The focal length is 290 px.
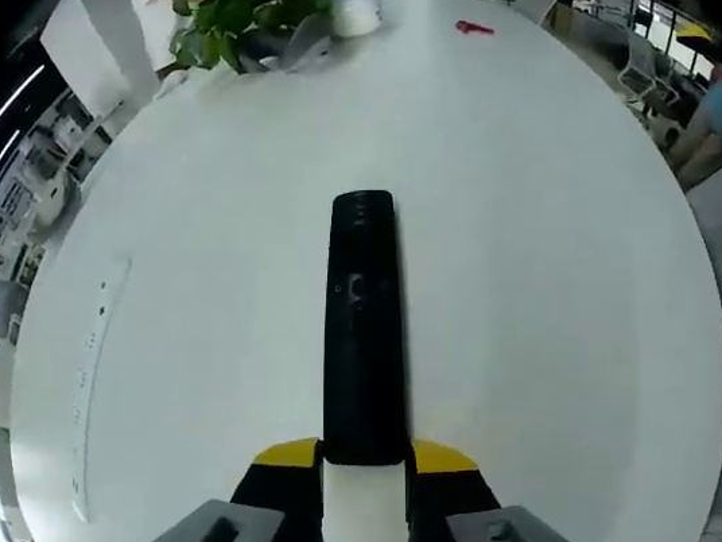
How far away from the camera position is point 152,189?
27.0 cm

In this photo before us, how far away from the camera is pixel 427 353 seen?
5.36 inches

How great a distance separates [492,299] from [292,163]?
18.4 cm

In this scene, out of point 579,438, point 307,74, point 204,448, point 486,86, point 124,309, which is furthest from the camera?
point 307,74

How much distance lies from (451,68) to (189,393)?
1.375 ft

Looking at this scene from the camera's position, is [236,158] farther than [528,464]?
Yes

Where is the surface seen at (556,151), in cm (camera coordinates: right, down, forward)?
(16.6, -10.7, 18.6)

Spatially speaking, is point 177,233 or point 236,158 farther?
point 236,158

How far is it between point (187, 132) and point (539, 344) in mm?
463

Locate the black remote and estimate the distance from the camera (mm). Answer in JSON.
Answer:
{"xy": [363, 322], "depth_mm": 124}

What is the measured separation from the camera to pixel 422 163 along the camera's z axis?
7.74 inches

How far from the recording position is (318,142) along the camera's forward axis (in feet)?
0.757

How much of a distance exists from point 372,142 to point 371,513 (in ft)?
0.827

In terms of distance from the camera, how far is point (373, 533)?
3.79 inches

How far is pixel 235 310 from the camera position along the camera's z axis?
168 millimetres

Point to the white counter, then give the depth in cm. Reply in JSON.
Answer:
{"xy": [554, 251], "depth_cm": 14.8}

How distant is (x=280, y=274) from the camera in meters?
0.173

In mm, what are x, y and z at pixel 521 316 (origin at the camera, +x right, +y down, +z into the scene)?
(87, 23, 135)

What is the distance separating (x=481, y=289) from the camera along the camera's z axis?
146 mm
